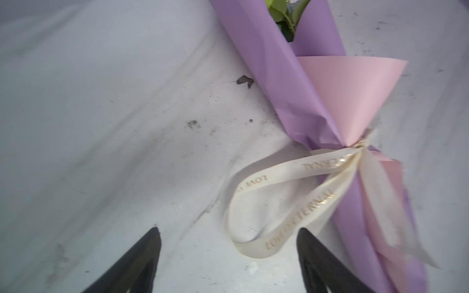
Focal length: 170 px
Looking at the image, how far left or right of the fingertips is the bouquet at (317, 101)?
0.109 m to the right

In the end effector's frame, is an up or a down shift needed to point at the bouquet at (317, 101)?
Up

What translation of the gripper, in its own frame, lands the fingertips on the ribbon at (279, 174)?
0.078 m to the right; 0.065 m down; 0.145 m forward

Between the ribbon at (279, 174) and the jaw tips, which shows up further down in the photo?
The jaw tips

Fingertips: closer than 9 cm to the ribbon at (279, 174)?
No

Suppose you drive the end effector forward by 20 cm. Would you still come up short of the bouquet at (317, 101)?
No

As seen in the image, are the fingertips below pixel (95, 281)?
No

